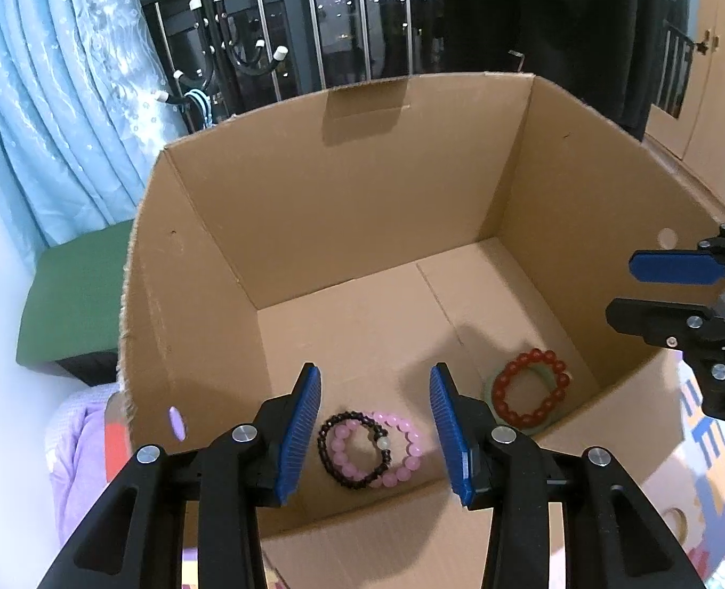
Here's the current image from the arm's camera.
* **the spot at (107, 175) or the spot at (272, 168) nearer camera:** spot at (272, 168)
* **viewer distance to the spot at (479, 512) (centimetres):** 13.5
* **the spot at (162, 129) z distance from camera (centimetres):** 55.3
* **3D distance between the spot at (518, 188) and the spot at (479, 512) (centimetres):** 30.1
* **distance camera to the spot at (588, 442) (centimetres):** 14.3
